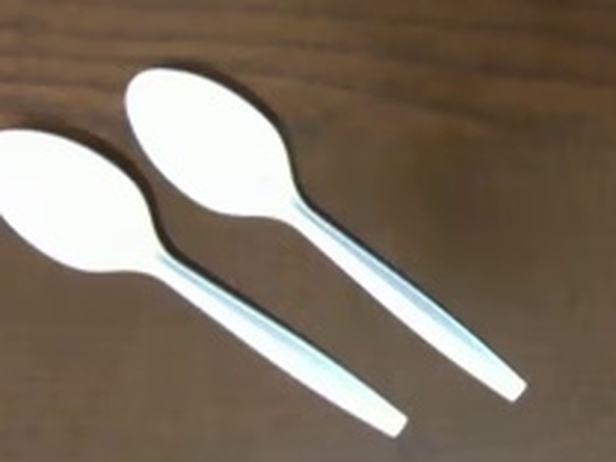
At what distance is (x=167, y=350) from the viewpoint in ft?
1.157

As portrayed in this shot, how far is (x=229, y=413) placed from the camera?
344 millimetres

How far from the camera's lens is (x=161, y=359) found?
1.157 feet

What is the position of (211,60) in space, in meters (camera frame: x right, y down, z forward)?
(-0.031, -0.060, 0.371)

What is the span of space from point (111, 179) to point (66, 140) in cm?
2.1

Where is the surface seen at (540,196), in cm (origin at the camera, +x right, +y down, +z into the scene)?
(8.1, -1.3, 33.7)

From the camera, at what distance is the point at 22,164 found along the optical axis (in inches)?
14.66

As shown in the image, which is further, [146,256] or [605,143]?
[146,256]

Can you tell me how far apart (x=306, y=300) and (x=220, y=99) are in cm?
7.6

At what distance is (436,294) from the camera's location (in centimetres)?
33.7

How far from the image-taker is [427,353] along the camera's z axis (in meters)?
0.333

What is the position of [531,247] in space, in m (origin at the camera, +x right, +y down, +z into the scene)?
(0.078, 0.005, 0.334)

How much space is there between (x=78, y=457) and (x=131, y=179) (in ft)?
0.318

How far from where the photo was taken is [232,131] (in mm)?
358

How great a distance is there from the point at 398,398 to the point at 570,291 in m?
0.070

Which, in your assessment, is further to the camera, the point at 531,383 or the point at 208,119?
the point at 208,119

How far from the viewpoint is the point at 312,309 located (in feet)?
1.132

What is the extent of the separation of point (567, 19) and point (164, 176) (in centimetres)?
15.3

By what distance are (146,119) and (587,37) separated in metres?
0.158

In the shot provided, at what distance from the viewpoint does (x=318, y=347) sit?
0.342 metres

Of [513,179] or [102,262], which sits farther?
[102,262]
